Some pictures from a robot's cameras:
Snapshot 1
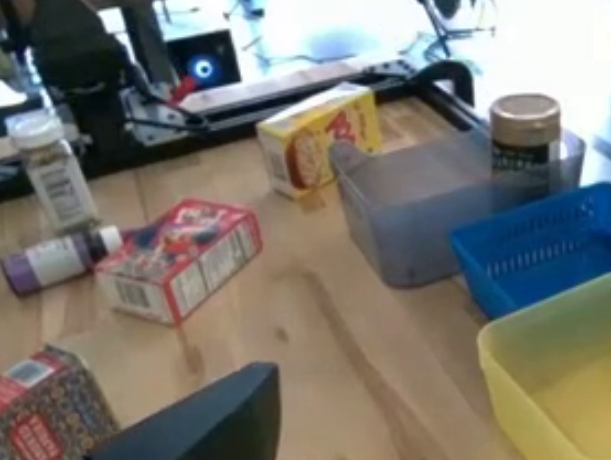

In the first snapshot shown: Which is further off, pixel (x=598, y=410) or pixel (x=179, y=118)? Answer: pixel (x=179, y=118)
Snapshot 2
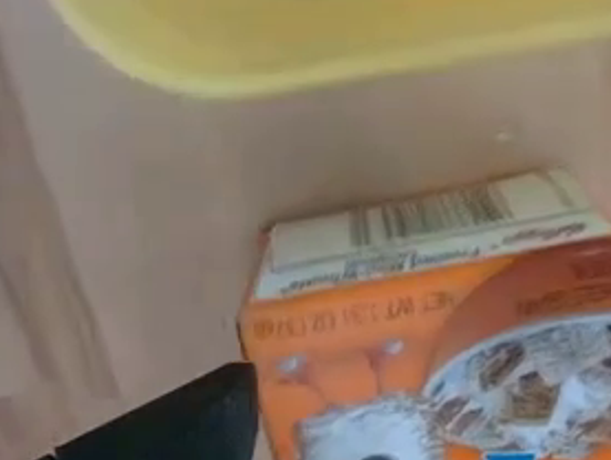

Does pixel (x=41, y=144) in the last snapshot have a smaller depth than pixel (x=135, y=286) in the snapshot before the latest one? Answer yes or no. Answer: yes
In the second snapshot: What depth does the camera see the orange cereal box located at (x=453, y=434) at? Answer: 13.4 centimetres
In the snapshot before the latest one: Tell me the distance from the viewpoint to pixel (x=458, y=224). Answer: 54.7 centimetres
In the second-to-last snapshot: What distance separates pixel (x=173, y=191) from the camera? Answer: 79.5 centimetres
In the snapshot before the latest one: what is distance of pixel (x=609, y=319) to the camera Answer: 45.6 centimetres
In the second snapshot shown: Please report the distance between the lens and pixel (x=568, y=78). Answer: 15.2 centimetres
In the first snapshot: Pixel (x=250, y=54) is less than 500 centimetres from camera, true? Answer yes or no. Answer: yes
